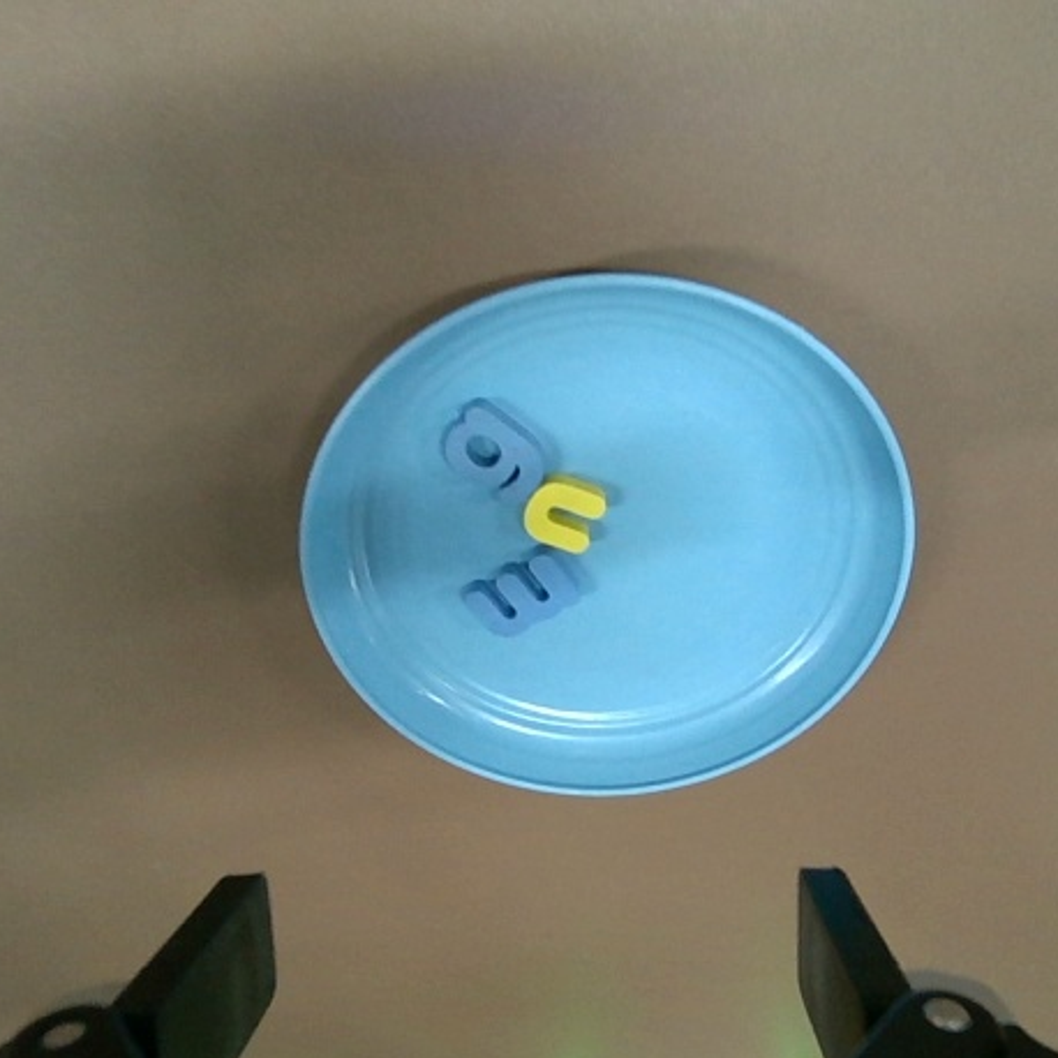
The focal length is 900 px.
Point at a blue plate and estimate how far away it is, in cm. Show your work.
Position in the image: (742, 571)
Opposite edges: (303, 533), (913, 533)
Apparent size = 913 − 303 = 610 px
Real size ≈ 19.3 cm
Distance from the camera = focal length × real size / apparent size = 900 × 19.3 / 610 = 28.5 cm
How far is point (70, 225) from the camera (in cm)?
25.2
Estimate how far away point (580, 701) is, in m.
0.34
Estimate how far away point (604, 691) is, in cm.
34.1
